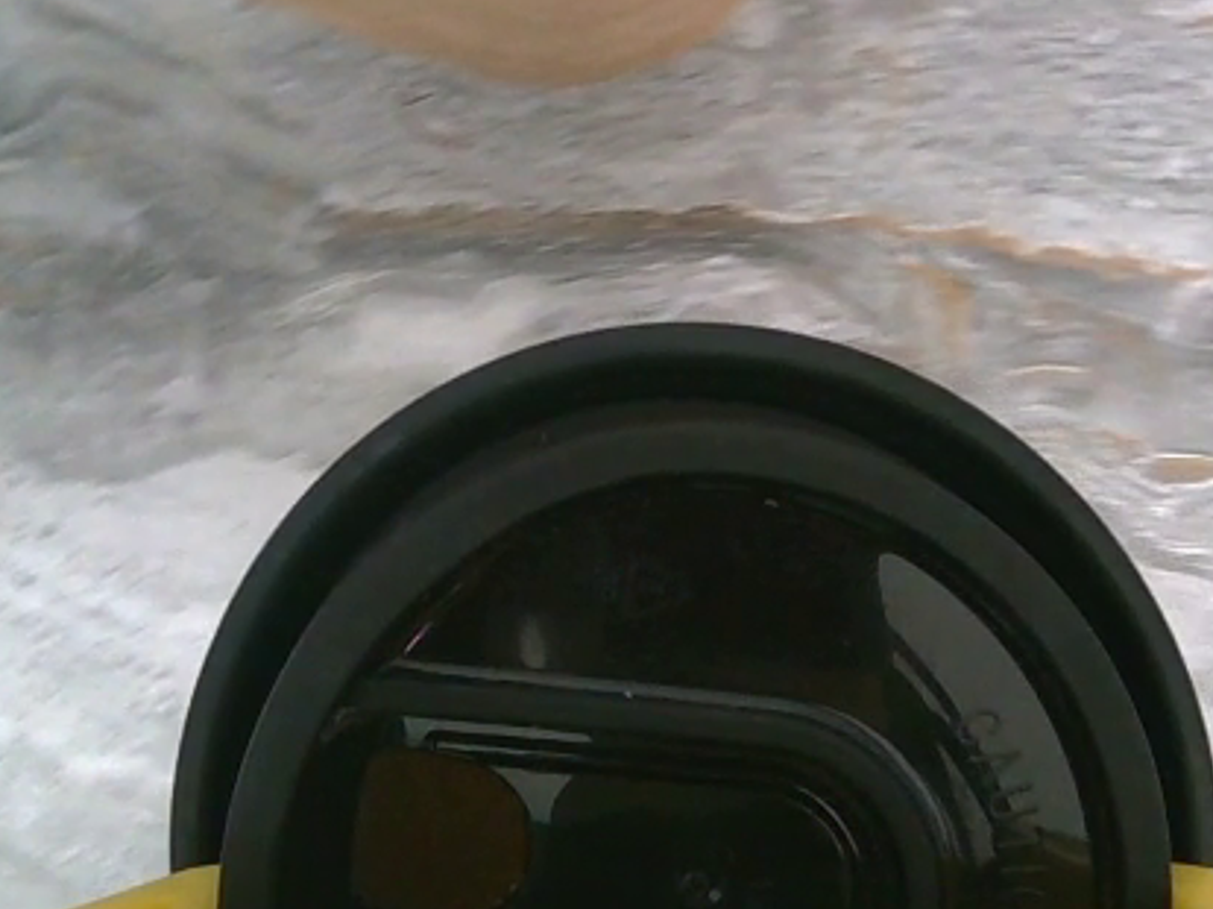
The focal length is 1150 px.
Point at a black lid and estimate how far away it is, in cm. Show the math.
Location: (692, 775)
Edges: (180, 766), (1208, 766)
Size in the image = 1208 - 180 = 1028 px
True size: about 8.0 cm
Distance = focal length * true size / size in the image = 1150 * 8.0 / 1028 = 8.9 cm
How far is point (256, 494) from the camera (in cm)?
21.7
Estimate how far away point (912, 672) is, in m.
0.085
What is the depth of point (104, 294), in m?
0.219
